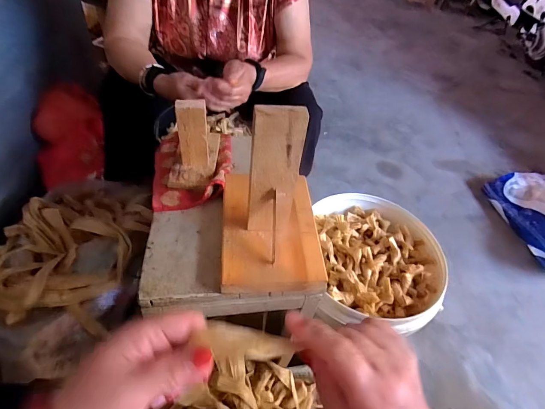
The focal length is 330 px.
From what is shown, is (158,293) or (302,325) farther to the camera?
(158,293)

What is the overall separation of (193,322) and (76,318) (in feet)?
1.886

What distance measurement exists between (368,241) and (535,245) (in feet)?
2.704

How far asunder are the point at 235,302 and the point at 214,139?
0.318m

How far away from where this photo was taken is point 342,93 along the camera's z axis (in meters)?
1.924

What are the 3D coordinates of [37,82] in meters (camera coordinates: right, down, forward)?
(-0.734, -0.381, 1.033)

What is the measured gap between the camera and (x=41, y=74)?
3.476 feet

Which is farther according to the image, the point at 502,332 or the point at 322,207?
the point at 502,332

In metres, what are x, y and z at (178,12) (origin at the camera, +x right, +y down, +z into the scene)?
(-0.219, -0.447, 0.773)

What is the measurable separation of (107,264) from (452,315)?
94.8cm

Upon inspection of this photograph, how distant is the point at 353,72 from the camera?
213.6 centimetres

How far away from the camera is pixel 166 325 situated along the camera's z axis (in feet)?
0.776

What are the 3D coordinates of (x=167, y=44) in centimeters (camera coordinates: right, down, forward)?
(-26.4, -40.0, 83.1)

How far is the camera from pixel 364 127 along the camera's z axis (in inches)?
68.34

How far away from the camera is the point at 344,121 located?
175.5cm

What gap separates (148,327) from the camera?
0.758 ft

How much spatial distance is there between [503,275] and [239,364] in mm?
969

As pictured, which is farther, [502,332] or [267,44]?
[502,332]

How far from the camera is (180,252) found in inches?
18.89

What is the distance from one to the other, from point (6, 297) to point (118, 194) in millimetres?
344

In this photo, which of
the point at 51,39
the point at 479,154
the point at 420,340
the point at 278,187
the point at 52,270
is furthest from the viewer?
the point at 479,154

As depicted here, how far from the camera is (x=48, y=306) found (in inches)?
25.84

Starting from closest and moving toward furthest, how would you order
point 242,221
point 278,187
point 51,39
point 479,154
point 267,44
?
point 278,187
point 242,221
point 267,44
point 51,39
point 479,154
